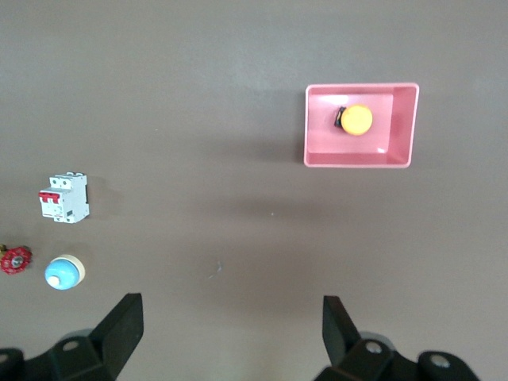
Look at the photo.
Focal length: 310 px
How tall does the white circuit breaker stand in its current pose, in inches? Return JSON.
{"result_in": 2.7}
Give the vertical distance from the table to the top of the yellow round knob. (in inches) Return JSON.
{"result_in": 3.5}
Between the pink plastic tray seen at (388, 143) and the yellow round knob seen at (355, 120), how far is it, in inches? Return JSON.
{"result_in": 4.6}
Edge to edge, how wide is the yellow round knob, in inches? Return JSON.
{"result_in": 1.5}
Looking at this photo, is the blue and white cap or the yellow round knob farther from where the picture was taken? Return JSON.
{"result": "blue and white cap"}
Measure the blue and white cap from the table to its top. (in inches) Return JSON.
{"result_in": 1.4}
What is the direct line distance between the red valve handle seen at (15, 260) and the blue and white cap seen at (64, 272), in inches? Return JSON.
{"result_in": 3.5}
